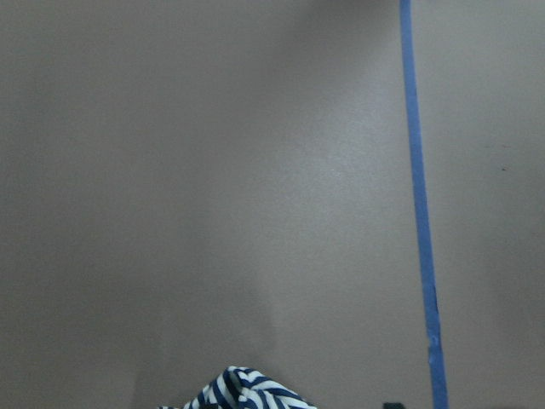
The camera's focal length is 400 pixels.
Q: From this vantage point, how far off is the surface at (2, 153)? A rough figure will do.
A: ~9 inches
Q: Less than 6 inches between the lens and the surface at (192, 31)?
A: no
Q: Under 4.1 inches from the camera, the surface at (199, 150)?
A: no
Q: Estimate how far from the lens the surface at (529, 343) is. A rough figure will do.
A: ~10 inches
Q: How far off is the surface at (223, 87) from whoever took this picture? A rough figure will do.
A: ~10 inches
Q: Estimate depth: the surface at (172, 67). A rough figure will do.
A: ~10 inches
